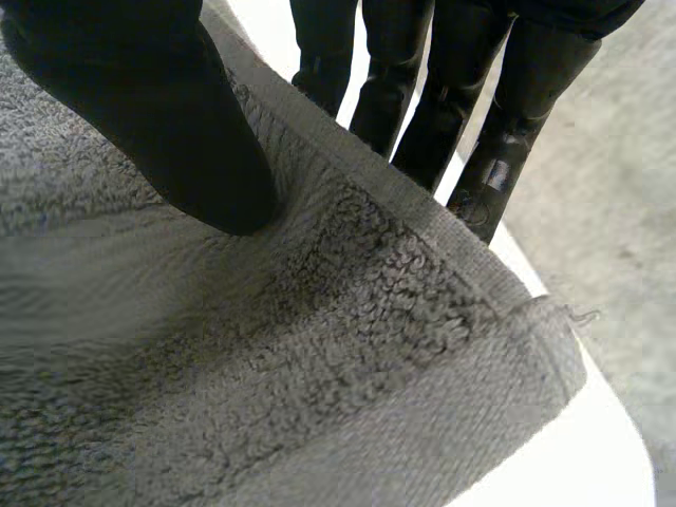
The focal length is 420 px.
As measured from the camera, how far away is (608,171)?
513 mm

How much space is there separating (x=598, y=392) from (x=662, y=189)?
26.5 cm

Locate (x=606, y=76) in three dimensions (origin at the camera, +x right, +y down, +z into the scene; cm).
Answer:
(32.9, -20.9, 49.7)

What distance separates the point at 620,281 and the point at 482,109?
293 mm

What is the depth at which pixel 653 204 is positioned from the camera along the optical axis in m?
0.49

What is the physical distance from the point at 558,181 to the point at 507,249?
11.0cm

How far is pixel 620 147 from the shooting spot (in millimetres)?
502

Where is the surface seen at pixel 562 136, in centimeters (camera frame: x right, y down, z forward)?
(29.6, -14.7, 53.6)

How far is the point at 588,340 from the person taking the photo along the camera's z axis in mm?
562

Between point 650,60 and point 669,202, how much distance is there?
16.4cm

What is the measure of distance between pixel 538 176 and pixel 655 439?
14.77 inches

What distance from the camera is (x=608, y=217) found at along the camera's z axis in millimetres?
522

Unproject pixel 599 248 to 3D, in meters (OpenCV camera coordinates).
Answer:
(0.343, -0.002, 0.534)

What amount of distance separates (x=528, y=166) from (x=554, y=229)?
9.3 centimetres

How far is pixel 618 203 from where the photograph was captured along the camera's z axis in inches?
20.21

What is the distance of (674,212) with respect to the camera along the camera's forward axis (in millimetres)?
484

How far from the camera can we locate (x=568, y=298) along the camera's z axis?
567 millimetres

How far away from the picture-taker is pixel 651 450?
541mm
